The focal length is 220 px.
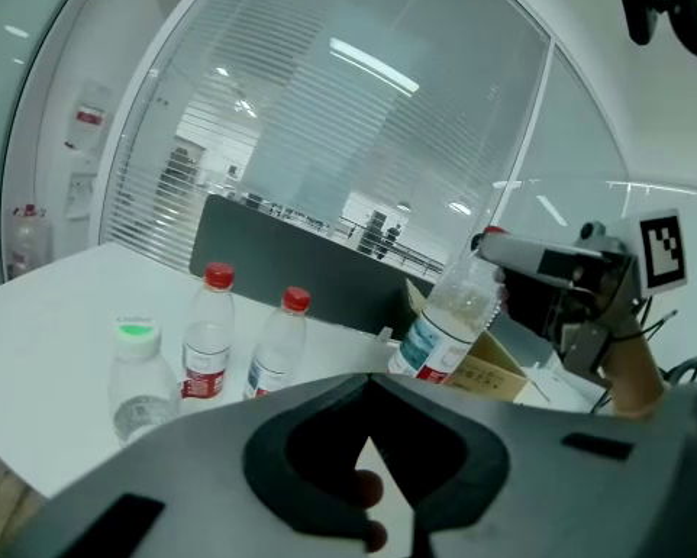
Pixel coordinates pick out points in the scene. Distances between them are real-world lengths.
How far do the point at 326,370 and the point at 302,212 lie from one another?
1.460 feet

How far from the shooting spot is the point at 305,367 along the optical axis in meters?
0.475

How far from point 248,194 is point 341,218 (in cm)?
28.7

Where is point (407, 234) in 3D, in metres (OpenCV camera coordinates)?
(0.198, -0.150, 0.701)

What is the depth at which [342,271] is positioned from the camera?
2.115 feet

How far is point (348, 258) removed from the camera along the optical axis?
0.634 metres

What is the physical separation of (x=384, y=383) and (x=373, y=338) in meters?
0.660

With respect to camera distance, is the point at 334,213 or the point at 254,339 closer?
the point at 254,339

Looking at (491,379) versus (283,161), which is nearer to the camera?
(491,379)

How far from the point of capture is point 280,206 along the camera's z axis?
61.7 cm

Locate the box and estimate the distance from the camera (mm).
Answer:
[515, 367], 385 mm

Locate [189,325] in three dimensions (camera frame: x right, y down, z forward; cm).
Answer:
(-19.2, 5.8, 23.3)

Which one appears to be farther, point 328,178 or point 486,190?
point 486,190

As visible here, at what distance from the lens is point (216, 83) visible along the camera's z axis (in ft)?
1.458

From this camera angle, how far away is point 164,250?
55.8 cm

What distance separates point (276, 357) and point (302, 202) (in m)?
0.488

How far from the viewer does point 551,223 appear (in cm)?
75.7

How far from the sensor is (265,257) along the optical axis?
591 mm
